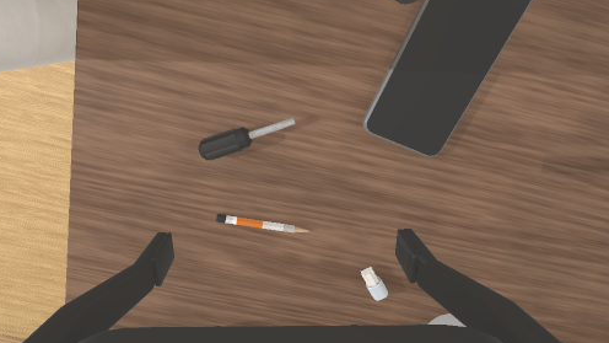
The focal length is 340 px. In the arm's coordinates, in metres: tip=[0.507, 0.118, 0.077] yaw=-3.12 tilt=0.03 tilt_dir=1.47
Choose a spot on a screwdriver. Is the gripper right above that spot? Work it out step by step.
Screwdriver: at (236, 140)
Going straight down, the gripper lands at: (282, 145)
Offset right in the image: about -0.038 m
Offset up in the image: about 0.011 m
Image right, in the arm's axes = (cos(yaw), sin(yaw)) = (cos(-3.12), sin(-3.12)) = (-1.000, -0.022)
Image up, in the arm's axes = (-sin(yaw), cos(yaw)) = (0.022, -1.000)
Move = offset right * image right + offset up * image up = -0.038 * (-1.000, -0.022) + 0.011 * (0.022, -1.000) = (0.038, -0.010) m
Target = tip + move = (0.507, 0.118) + (0.038, -0.010) = (0.545, 0.108) m
Distance to move = sqrt(0.038^2 + (-0.010)^2) = 0.039 m
Lined up (within 0.02 m)? 0.039 >= 0.02, so no
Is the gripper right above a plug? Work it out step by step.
Plug: at (375, 284)
Going straight down, the gripper lands at: (282, 145)
Offset right in the image: about 0.087 m
Offset up in the image: about -0.140 m
Image right, in the arm's axes = (cos(yaw), sin(yaw)) = (cos(-3.12), sin(-3.12)) = (-1.000, -0.022)
Image up, in the arm's axes = (-sin(yaw), cos(yaw)) = (0.022, -1.000)
Move = offset right * image right + offset up * image up = 0.087 * (-1.000, -0.022) + (-0.140) * (0.022, -1.000) = (-0.090, 0.138) m
Target = tip + move = (0.507, 0.118) + (-0.090, 0.138) = (0.417, 0.256) m
Distance to move = sqrt((-0.090)^2 + 0.138^2) = 0.165 m
Lined up (within 0.02 m)? 0.165 >= 0.02, so no
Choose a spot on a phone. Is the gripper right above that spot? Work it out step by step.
Phone: at (449, 49)
Going straight down, the gripper lands at: (282, 145)
Offset right in the image: about 0.130 m
Offset up in the image: about 0.078 m
Image right, in the arm's axes = (cos(yaw), sin(yaw)) = (cos(-3.12), sin(-3.12)) = (-1.000, -0.022)
Image up, in the arm's axes = (-sin(yaw), cos(yaw)) = (0.022, -1.000)
Move = offset right * image right + offset up * image up = 0.130 * (-1.000, -0.022) + 0.078 * (0.022, -1.000) = (-0.128, -0.081) m
Target = tip + move = (0.507, 0.118) + (-0.128, -0.081) = (0.379, 0.037) m
Distance to move = sqrt((-0.128)^2 + (-0.081)^2) = 0.151 m
Lined up (within 0.02 m)? 0.151 >= 0.02, so no
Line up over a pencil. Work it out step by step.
Pencil: at (259, 224)
Going straight down, the gripper lands at: (282, 145)
Offset right in the image: about -0.023 m
Offset up in the image: about -0.074 m
Image right, in the arm's axes = (cos(yaw), sin(yaw)) = (cos(-3.12), sin(-3.12)) = (-1.000, -0.022)
Image up, in the arm's axes = (-sin(yaw), cos(yaw)) = (0.022, -1.000)
Move = offset right * image right + offset up * image up = -0.023 * (-1.000, -0.022) + (-0.074) * (0.022, -1.000) = (0.021, 0.075) m
Target = tip + move = (0.507, 0.118) + (0.021, 0.075) = (0.528, 0.193) m
Distance to move = sqrt(0.021^2 + 0.075^2) = 0.078 m
Already lined up (within 0.02 m)? 0.078 >= 0.02, so no
